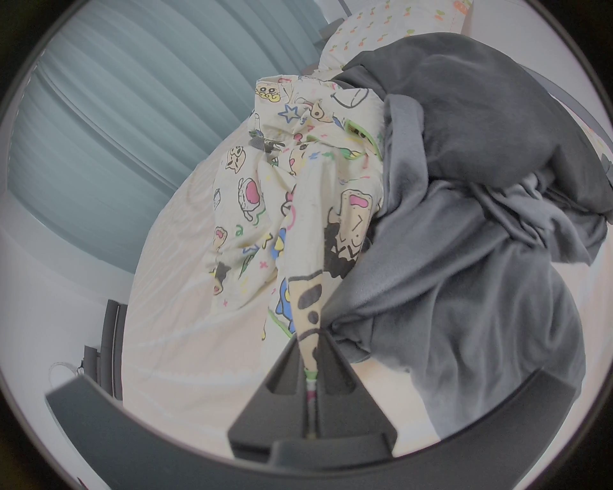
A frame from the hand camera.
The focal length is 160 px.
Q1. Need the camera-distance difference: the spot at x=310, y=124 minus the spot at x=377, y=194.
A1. Looks like 63 mm.

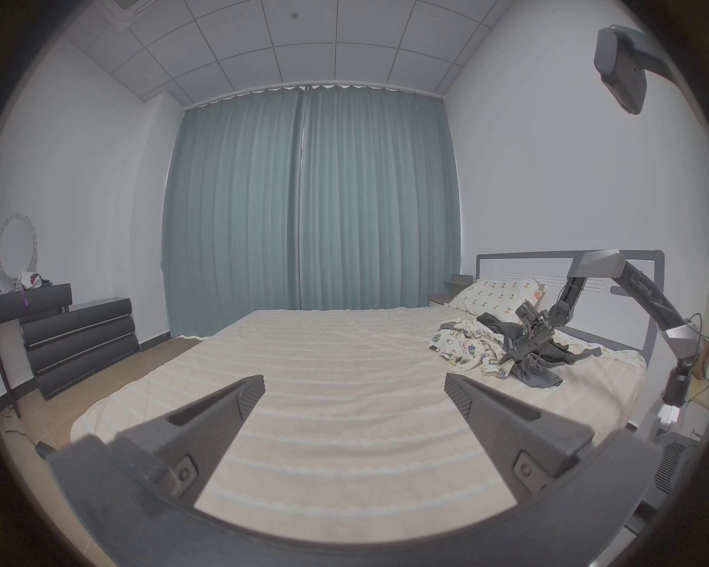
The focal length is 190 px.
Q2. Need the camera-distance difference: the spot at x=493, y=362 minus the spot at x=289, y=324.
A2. Looks like -601 mm.

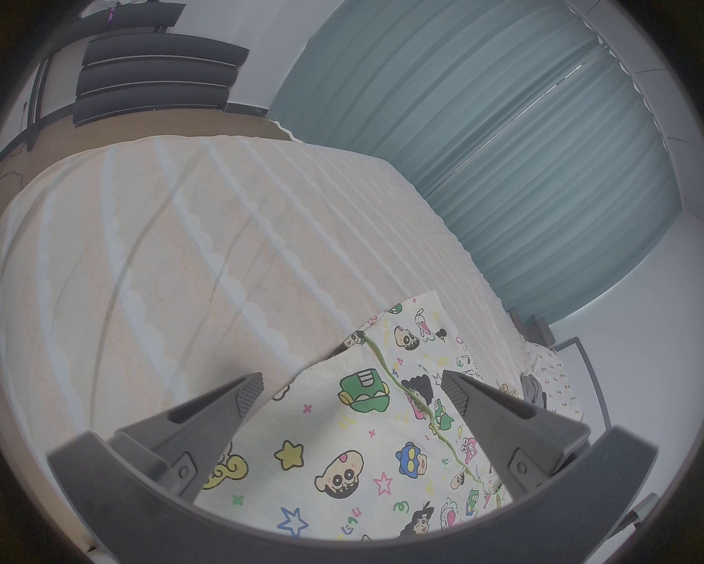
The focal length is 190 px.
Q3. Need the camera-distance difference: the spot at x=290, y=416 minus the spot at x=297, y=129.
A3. Looks like -1259 mm.

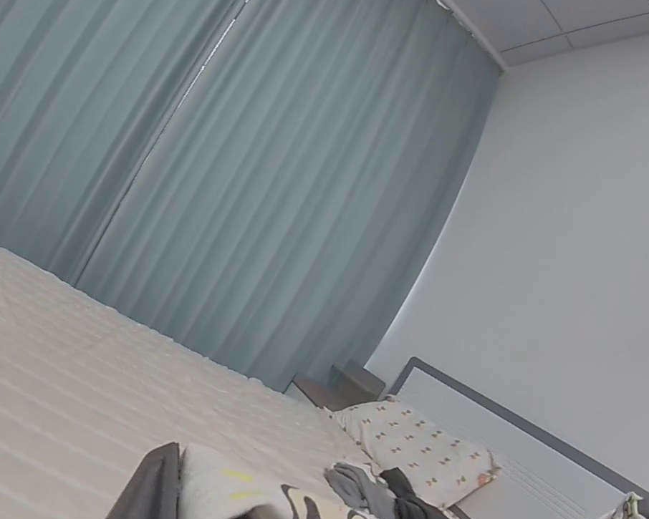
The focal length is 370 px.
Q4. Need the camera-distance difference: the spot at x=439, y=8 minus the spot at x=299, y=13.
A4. Looks like 493 mm.

